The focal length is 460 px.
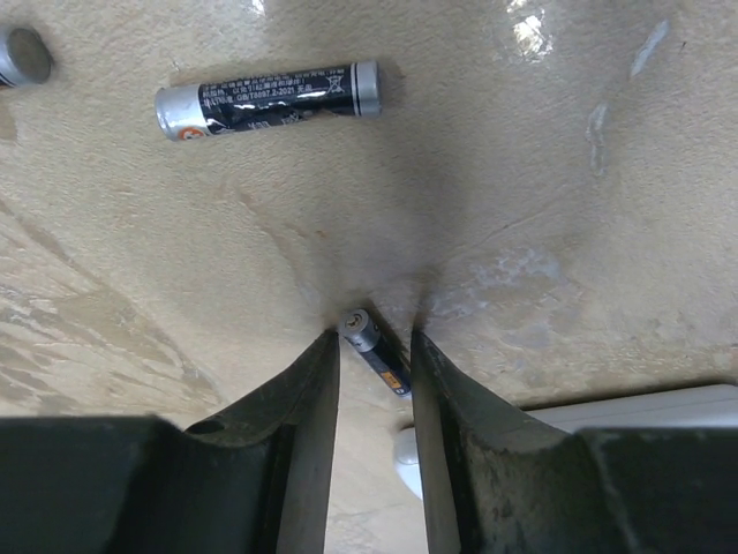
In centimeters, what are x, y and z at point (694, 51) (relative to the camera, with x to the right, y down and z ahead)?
(5.8, -4.3, 8.2)

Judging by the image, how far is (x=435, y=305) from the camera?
0.446ft

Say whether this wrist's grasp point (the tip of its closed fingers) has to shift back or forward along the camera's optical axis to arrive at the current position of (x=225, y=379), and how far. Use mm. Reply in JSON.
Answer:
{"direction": "forward", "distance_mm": 19}

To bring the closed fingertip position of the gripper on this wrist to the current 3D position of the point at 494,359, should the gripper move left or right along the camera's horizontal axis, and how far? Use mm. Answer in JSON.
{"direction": "right", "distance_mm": 41}

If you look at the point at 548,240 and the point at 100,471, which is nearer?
the point at 100,471

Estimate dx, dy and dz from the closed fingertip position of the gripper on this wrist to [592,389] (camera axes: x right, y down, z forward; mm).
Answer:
(82, 22, 21)

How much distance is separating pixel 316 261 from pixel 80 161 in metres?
0.059

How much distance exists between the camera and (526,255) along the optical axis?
0.121 m

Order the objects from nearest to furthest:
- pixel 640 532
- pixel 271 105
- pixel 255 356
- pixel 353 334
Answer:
pixel 640 532 → pixel 271 105 → pixel 353 334 → pixel 255 356

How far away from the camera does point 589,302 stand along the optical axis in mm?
134

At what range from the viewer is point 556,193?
0.106m

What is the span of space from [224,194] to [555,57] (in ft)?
0.251

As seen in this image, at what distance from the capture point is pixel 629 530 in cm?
2.9

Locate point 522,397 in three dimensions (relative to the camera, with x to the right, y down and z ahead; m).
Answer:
(0.056, 0.044, 0.175)

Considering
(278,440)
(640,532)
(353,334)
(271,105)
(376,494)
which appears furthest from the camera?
(376,494)

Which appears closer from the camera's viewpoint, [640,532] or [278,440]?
[640,532]

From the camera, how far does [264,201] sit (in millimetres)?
109

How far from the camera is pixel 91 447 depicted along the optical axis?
33mm

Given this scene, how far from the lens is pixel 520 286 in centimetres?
13.0

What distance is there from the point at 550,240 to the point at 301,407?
7.5cm

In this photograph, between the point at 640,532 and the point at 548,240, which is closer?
the point at 640,532

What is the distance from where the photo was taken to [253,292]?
5.24 inches

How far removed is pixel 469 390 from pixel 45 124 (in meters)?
0.105

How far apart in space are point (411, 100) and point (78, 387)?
6.66 inches

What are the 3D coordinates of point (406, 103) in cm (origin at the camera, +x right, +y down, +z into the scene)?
(0.6, -3.6, 9.1)

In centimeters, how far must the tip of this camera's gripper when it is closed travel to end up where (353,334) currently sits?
1.6
